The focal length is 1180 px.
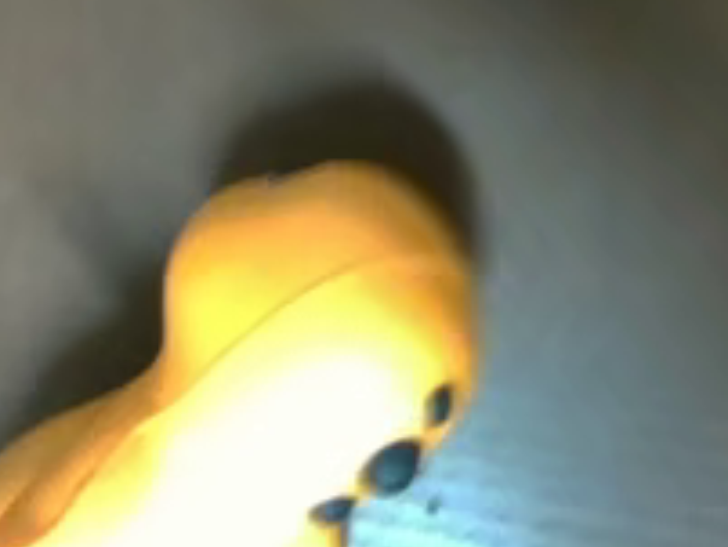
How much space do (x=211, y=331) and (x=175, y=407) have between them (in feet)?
0.05

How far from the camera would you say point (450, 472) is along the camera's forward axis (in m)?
0.28

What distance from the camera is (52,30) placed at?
10.74 inches

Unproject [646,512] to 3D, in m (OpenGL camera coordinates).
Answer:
(0.066, -0.056, -0.276)

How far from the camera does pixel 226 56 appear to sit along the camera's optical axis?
0.887ft

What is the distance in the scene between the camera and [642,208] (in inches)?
10.50

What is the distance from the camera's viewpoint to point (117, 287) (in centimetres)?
27.9

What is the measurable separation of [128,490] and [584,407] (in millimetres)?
110

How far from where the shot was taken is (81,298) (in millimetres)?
280

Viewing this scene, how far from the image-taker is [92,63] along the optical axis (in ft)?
0.90

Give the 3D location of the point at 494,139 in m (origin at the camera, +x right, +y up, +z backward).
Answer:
(0.030, 0.031, -0.267)

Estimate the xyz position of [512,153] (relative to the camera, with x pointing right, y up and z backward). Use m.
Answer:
(0.034, 0.027, -0.268)

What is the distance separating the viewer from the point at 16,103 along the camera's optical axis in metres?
0.28

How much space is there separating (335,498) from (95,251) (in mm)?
94

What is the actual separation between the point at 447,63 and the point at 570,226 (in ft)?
0.15

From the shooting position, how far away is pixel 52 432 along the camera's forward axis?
0.24 meters

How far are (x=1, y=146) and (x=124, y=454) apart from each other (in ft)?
0.32

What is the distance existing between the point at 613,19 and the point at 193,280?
112mm
